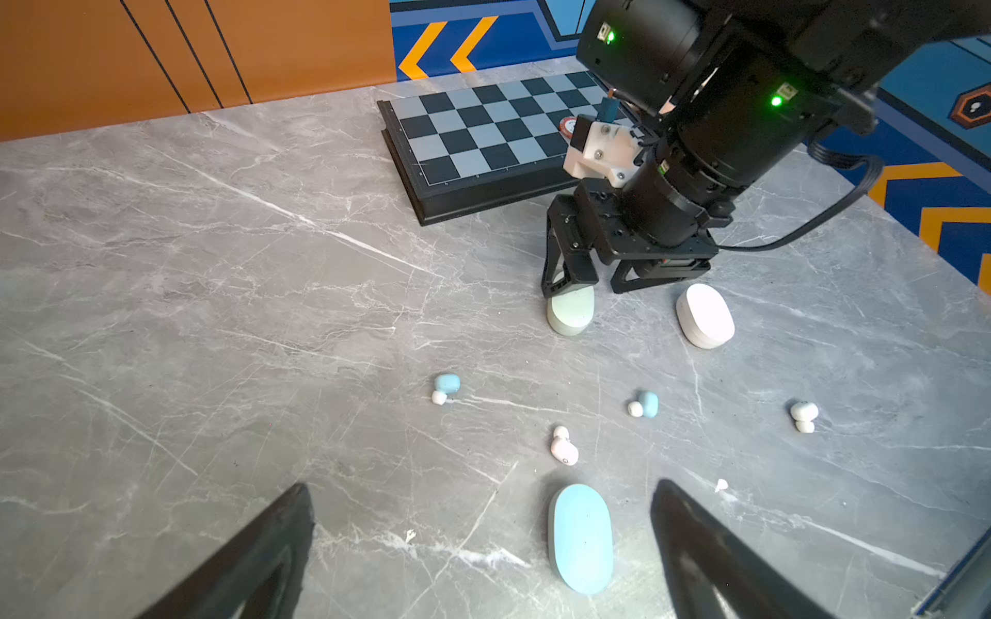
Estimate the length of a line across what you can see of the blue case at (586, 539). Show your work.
Physical size ~ 4.5 cm
Edge pixels: (547, 542), (613, 537)
Size in pixels = sqrt((613 - 547)**2 + (542 - 537)**2) = 66 px
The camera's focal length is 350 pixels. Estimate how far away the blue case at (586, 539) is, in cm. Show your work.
Depth = focal length * physical size / size in pixels = 350 * 4.5 / 66 = 23.9 cm
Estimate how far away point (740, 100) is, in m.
0.172
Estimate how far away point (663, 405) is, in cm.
31.0
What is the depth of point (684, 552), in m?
0.084
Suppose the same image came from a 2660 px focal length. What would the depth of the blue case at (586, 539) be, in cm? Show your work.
Depth = focal length * physical size / size in pixels = 2660 * 4.5 / 66 = 181.4 cm
